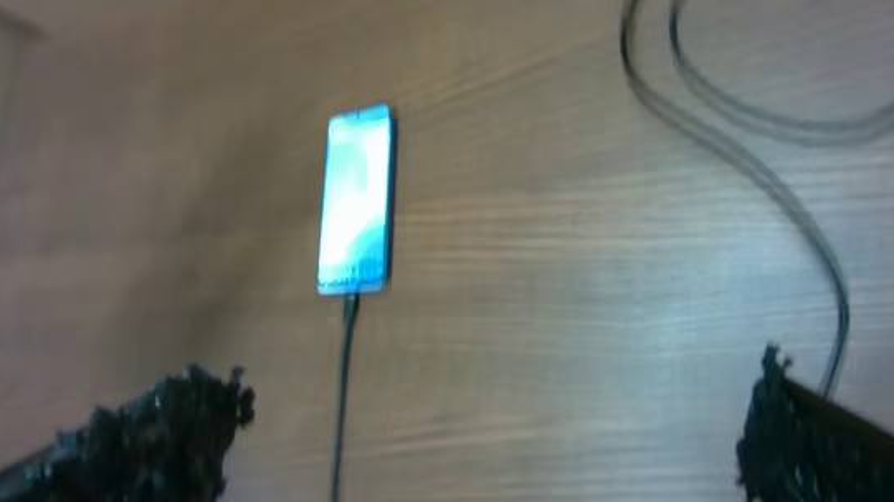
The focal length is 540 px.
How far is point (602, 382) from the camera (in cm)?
35.5
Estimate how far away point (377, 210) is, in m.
0.463
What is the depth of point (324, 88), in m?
0.544
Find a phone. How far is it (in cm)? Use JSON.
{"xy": [361, 132], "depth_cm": 49.5}
